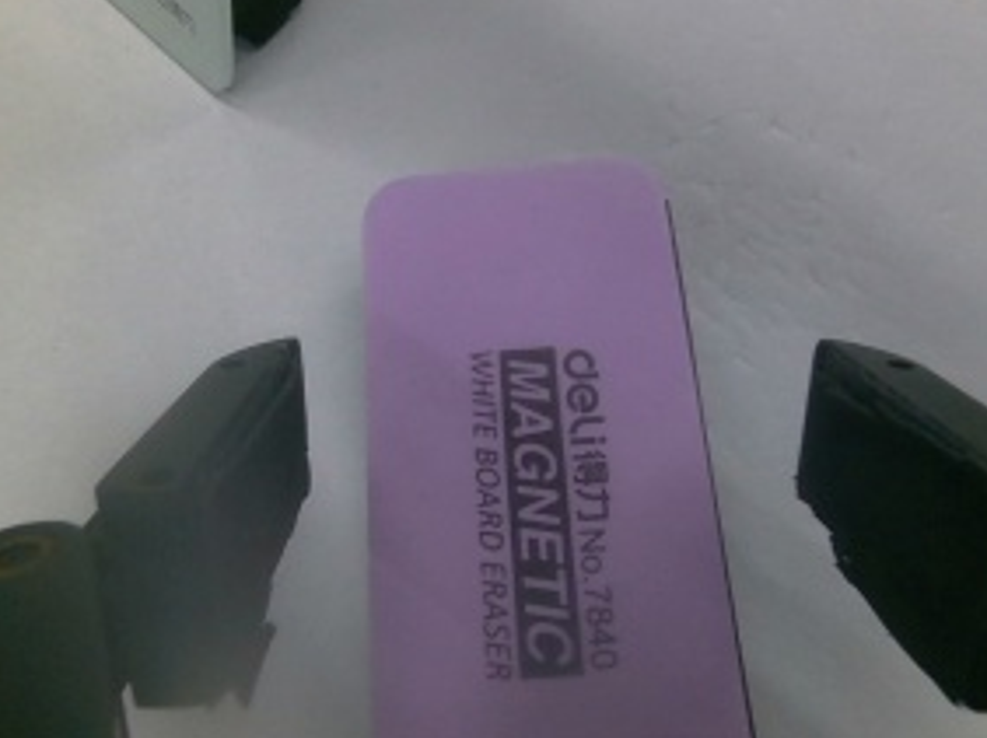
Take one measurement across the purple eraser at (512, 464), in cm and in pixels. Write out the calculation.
Actual span ≈ 4.8 cm
Endpoints: (369, 470), (705, 458)
Span in pixels = √((705 − 369)² + (470 − 458)²) = 336 px
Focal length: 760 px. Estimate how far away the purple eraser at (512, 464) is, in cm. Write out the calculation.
Depth = focal length × actual span / span in pixels = 760 × 4.8 / 336 = 10.9 cm
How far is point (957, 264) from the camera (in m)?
0.147
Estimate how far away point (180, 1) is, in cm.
15.5
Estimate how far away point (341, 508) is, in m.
0.136
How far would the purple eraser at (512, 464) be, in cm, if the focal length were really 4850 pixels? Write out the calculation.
Depth = focal length × actual span / span in pixels = 4850 × 4.8 / 336 = 69.3 cm
